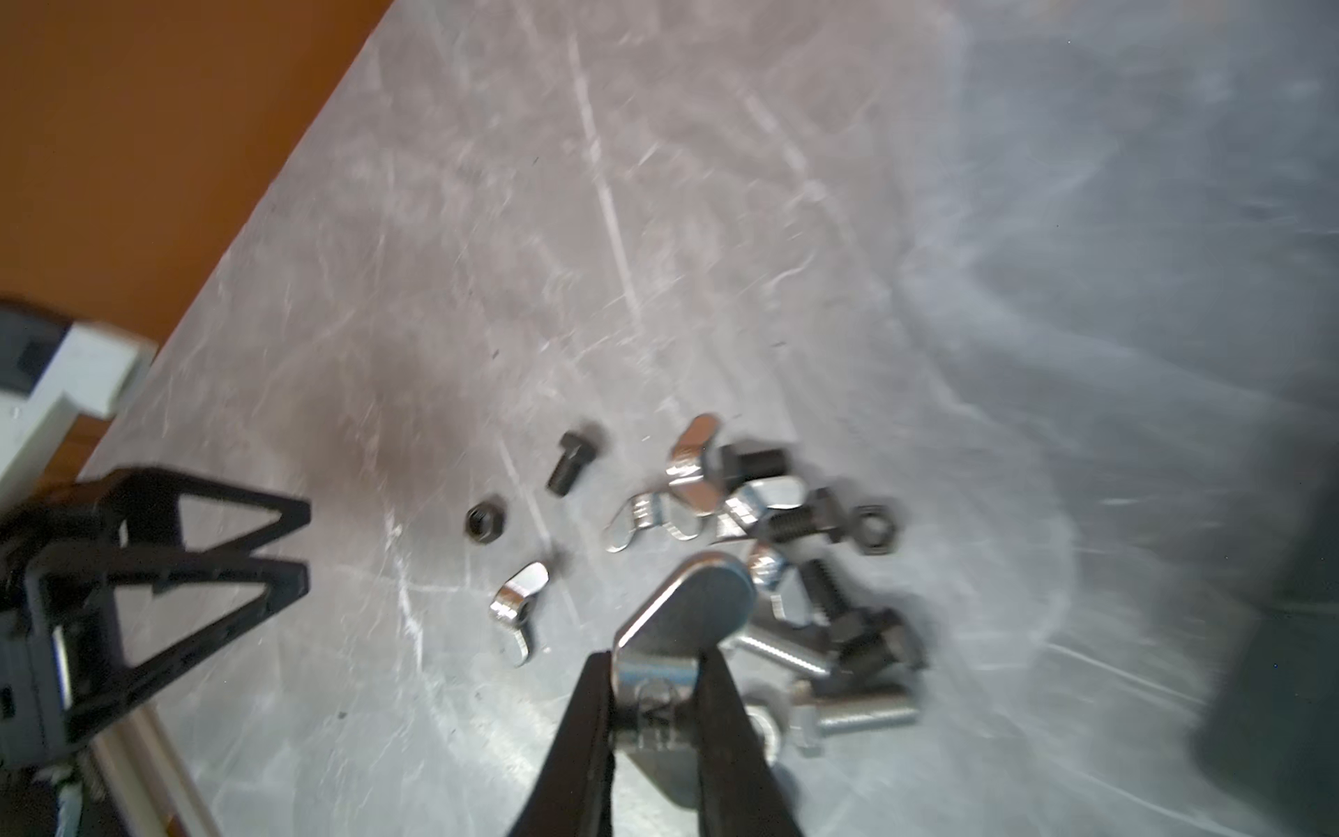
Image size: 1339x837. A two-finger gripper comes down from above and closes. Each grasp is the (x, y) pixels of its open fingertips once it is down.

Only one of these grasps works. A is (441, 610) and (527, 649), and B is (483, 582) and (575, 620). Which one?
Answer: B

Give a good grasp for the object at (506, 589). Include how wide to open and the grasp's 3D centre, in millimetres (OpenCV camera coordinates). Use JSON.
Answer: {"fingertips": [[486, 569], [569, 628]], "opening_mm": 64, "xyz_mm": [-74, 102, 268]}

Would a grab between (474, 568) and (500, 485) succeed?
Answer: Yes

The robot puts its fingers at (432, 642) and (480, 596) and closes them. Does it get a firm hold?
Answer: No

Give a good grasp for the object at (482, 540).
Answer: [[479, 566], [497, 488]]

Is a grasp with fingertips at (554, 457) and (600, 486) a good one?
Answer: Yes

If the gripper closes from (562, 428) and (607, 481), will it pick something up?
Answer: Yes

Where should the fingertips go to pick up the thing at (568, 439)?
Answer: [[552, 456], [603, 486]]

